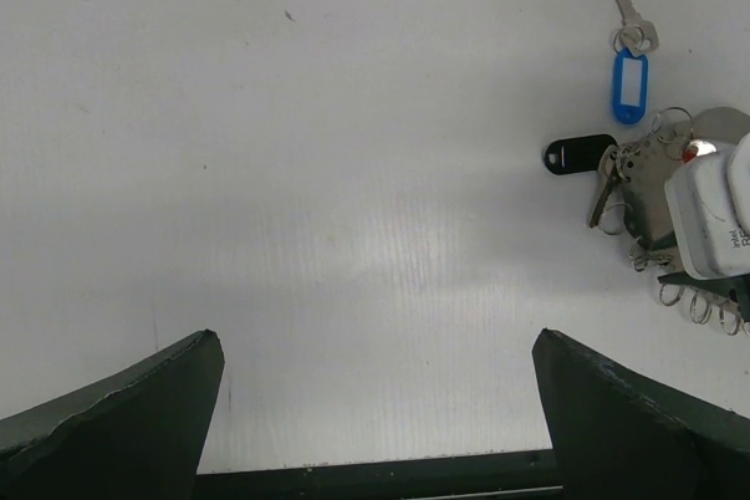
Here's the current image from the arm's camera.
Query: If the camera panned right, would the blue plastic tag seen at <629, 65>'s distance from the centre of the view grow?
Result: no
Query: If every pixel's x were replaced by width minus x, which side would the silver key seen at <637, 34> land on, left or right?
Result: left
